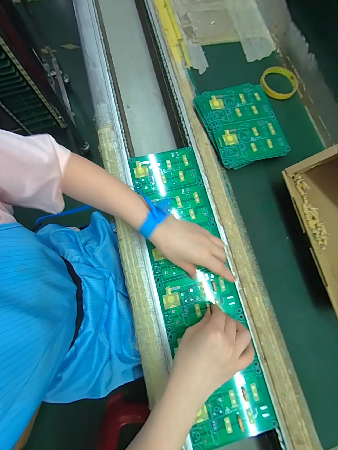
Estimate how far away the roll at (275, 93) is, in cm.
43.3
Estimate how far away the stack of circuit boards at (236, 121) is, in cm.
38.9
